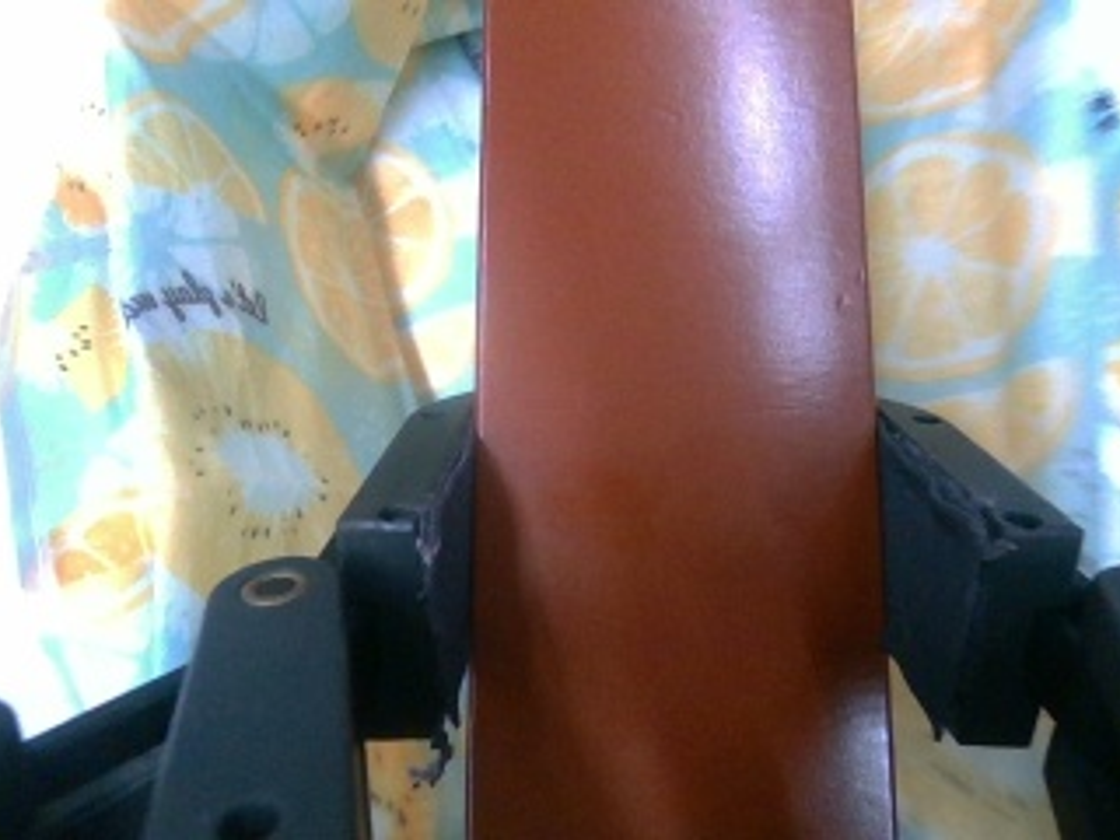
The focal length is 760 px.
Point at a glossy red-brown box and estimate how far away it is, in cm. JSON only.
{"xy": [666, 400], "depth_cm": 8.8}
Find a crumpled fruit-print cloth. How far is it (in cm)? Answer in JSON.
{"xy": [222, 351], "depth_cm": 12.8}
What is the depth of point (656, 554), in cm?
8.5
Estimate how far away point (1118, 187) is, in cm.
17.4
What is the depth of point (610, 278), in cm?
9.0
